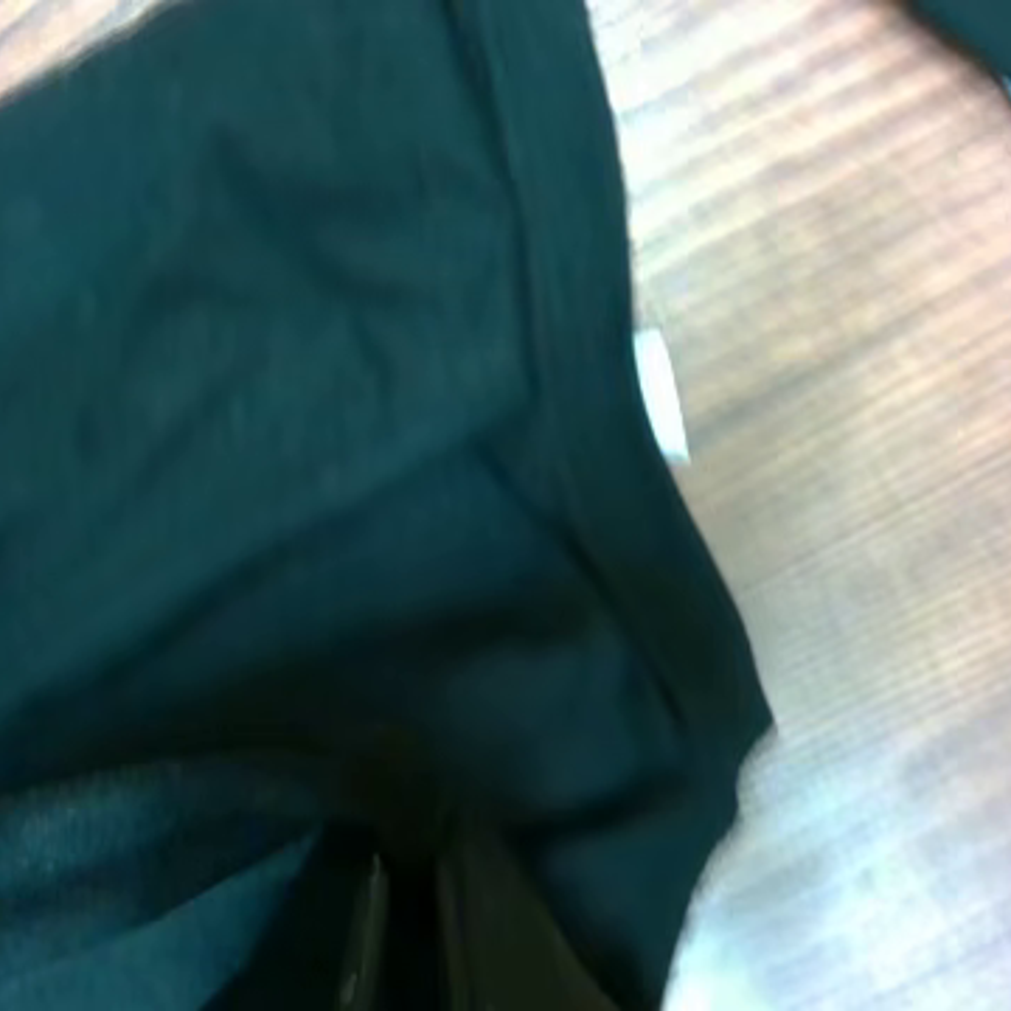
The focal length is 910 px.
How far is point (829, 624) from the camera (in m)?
0.209
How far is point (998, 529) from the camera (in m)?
0.202
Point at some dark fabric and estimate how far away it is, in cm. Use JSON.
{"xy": [133, 464], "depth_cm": 21.3}
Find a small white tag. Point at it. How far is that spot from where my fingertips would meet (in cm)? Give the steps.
Where the fingertips would meet: pixel (407, 836), depth: about 9.5 cm
Small white tag: pixel (652, 349), depth: about 20.5 cm
Ahead = object depth - fingertip depth = 20.5 - 9.5 = 11.0 cm
Right of the fingertips: about 5.5 cm
Down from the fingertips: about -6.9 cm
Distance = sqrt(ahead^2 + right^2 + down^2) = sqrt(11.0^2 + 5.5^2 + (-6.9)^2) = 14.1 cm
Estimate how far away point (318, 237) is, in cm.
20.7
